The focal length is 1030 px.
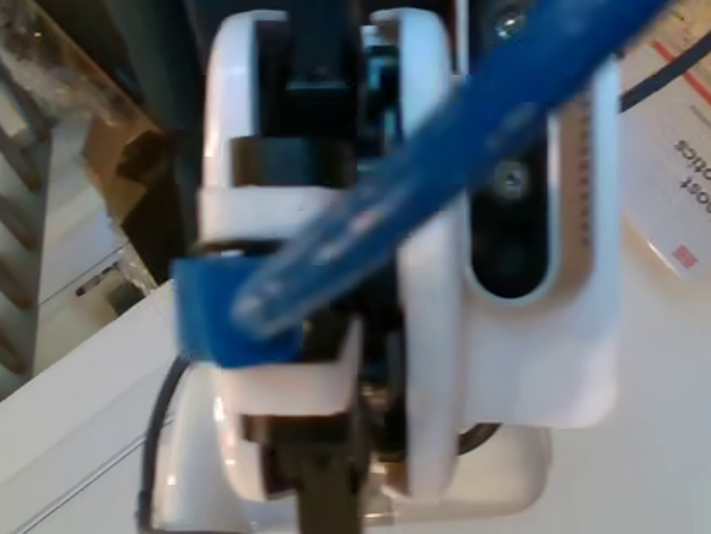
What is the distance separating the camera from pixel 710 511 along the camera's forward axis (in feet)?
4.30

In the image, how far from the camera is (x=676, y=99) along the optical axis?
145.3 cm

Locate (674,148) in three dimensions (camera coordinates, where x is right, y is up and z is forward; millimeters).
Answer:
(435, 161, 1431)

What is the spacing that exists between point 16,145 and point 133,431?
1946 mm

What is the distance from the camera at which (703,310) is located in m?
1.42

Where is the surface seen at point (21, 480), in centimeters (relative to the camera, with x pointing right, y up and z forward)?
(-44.2, -28.3, 136.8)

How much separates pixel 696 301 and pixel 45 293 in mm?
2380

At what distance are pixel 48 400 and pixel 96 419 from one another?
75 millimetres

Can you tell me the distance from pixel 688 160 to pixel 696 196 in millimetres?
52

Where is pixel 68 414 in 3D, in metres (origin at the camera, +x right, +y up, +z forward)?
(-0.385, -0.198, 1.389)

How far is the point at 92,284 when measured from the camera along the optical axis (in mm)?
3299

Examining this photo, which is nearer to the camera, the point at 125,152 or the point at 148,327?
the point at 148,327

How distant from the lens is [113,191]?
285.2 centimetres

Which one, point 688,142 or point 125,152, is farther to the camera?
point 125,152

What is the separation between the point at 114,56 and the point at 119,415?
1.33 meters

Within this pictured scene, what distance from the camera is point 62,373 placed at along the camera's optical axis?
141.0cm

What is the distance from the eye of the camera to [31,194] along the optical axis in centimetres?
318.2

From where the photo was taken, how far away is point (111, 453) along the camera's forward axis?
1.36m

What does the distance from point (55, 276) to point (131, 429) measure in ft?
6.73

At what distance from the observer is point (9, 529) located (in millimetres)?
1345
